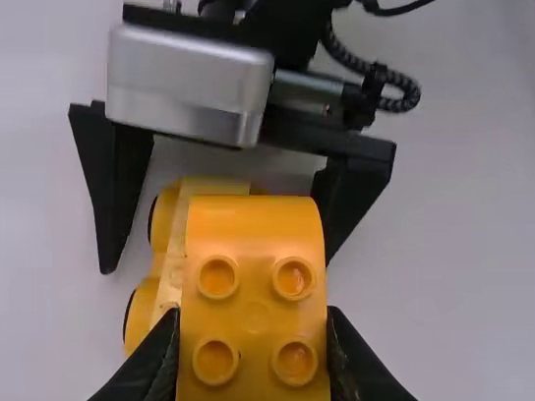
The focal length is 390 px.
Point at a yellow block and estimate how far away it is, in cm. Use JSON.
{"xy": [253, 302], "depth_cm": 8.2}
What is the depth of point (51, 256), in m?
0.200
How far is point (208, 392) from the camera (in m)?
0.078
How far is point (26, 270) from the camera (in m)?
0.196
